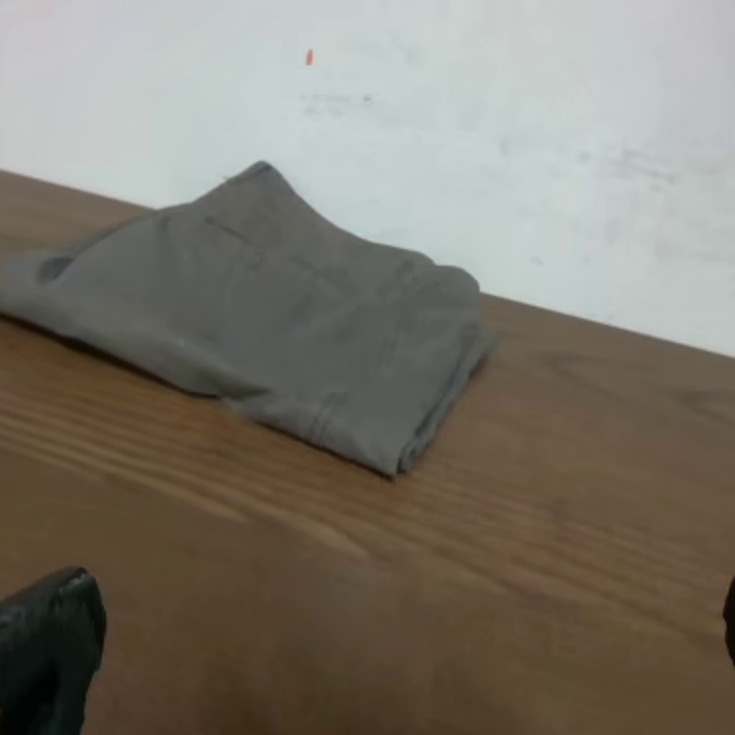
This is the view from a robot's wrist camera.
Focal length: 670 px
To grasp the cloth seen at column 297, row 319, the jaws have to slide left.
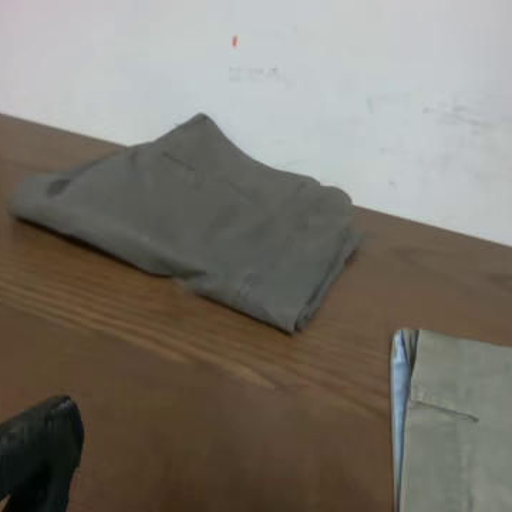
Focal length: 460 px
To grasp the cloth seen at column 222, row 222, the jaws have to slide left.
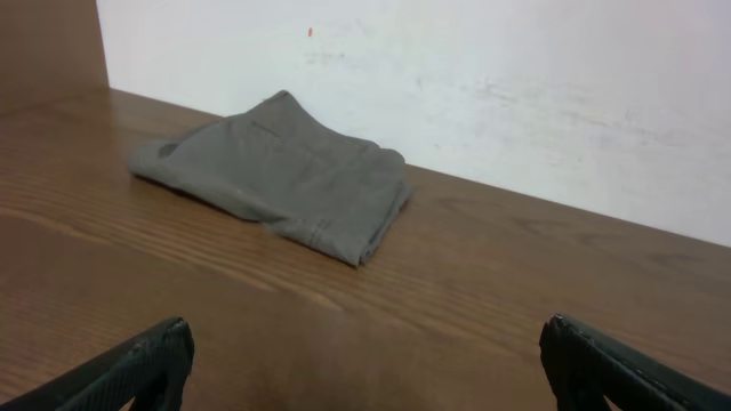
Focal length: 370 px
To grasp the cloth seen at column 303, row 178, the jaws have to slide left.
